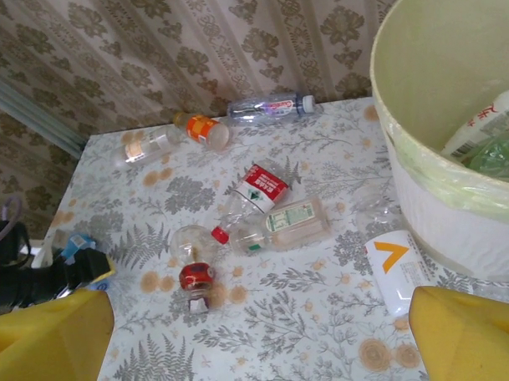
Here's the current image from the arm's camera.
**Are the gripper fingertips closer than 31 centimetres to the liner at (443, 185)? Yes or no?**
yes

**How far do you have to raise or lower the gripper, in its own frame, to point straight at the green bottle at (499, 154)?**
down 4.8 centimetres

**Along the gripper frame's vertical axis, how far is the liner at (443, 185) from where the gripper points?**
down 2.9 centimetres

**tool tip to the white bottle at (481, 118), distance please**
40.9 centimetres

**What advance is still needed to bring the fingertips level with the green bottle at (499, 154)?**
25.1 centimetres

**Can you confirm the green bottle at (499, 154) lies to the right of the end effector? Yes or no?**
yes

